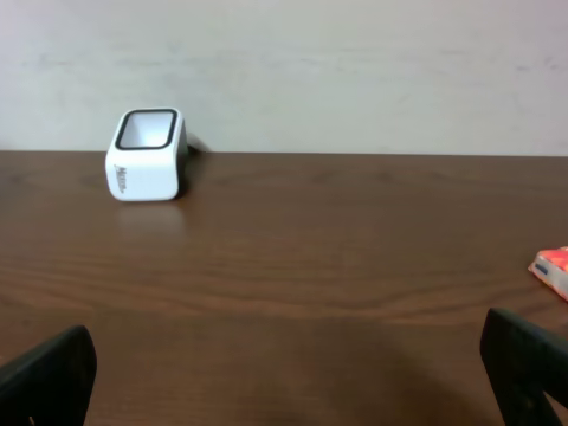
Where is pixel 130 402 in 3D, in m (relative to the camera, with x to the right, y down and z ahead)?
(-0.104, 0.129, 0.258)

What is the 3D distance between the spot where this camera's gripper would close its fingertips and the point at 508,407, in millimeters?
53

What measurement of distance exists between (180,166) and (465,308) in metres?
0.36

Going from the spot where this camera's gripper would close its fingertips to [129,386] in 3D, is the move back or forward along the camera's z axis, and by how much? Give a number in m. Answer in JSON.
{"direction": "forward", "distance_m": 0.173}

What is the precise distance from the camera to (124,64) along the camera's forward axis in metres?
0.56

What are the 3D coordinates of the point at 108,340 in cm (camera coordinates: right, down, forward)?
(-14.0, 10.1, 30.3)

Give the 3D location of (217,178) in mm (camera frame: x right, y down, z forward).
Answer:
(-95, -50, 546)

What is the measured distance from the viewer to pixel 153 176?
1.526ft

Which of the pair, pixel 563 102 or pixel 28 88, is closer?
pixel 563 102

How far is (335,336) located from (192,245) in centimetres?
18.6

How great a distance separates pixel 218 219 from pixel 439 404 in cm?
29.2

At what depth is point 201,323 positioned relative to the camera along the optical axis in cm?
31.8

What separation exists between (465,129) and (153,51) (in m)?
0.47

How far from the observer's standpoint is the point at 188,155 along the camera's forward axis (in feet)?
2.01

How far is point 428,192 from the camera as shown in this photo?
500 millimetres

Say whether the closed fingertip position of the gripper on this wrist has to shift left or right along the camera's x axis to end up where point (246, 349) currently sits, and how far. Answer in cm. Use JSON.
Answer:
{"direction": "left", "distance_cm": 2.7}

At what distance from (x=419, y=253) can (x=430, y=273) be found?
0.099ft

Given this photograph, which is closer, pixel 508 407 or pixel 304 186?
pixel 508 407

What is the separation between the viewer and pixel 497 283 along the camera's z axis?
0.35 m

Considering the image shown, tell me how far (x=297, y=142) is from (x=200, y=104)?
0.522ft

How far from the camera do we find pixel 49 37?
545mm

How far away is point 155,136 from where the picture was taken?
48.9 centimetres

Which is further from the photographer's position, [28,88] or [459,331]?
[28,88]

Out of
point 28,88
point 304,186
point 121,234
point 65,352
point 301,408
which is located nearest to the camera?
point 65,352

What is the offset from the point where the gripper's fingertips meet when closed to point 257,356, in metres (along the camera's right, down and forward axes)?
(-0.018, 0.074, 0.194)

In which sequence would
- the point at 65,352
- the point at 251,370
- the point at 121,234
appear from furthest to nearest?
the point at 121,234 > the point at 251,370 > the point at 65,352

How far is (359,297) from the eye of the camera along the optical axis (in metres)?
0.34
